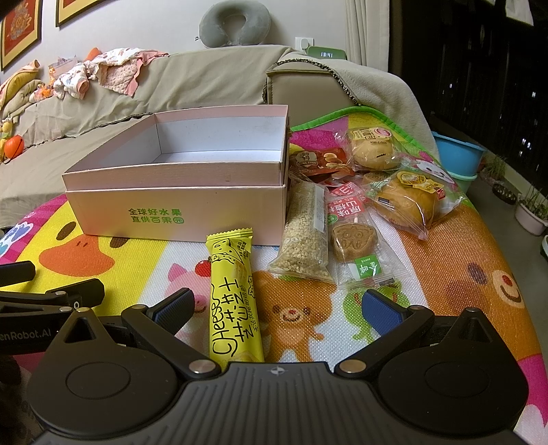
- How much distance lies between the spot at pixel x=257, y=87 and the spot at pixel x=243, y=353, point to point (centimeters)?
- That's roughly 99.7 centimeters.
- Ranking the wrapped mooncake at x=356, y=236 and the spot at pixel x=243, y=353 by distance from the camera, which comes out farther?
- My answer is the wrapped mooncake at x=356, y=236.
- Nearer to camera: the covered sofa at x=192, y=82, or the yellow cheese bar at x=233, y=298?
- It's the yellow cheese bar.
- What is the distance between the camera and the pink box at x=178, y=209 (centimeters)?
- About 17.5 centimeters from the camera.
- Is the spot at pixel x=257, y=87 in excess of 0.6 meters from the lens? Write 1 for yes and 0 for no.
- 1
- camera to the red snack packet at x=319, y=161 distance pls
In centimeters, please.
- That's 28.4 centimeters.
